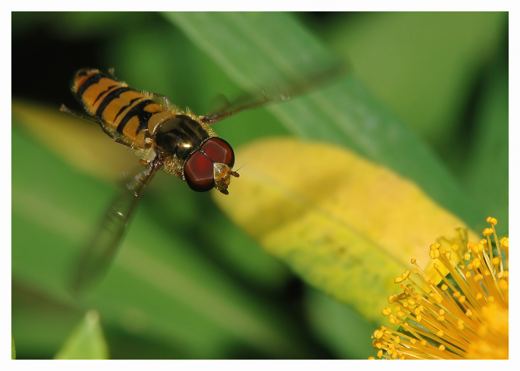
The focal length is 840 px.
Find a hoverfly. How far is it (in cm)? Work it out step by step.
Location: (154, 149)
Opposite edges: (73, 289), (327, 72)
Apparent size = sqrt((327 - 73)**2 + (289 - 72)**2) = 334 px
Actual size ~ 1.8 cm
Depth = focal length * actual size / apparent size = 840 * 1.8 / 334 = 4.5 cm
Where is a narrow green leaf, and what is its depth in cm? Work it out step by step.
Location: (326, 106)
Opposite edges: (165, 15), (477, 221)
Apparent size = sqrt((477 - 165)**2 + (221 - 15)**2) = 374 px
Actual size ~ 2.3 cm
Depth = focal length * actual size / apparent size = 840 * 2.3 / 374 = 5.2 cm
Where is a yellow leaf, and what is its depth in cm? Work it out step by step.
Location: (336, 217)
Opposite edges: (240, 175), (431, 260)
Apparent size = sqrt((431 - 240)**2 + (260 - 175)**2) = 209 px
Actual size ~ 1.2 cm
Depth = focal length * actual size / apparent size = 840 * 1.2 / 209 = 4.8 cm
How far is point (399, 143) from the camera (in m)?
0.05
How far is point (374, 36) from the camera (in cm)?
6.2
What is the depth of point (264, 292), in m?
0.06
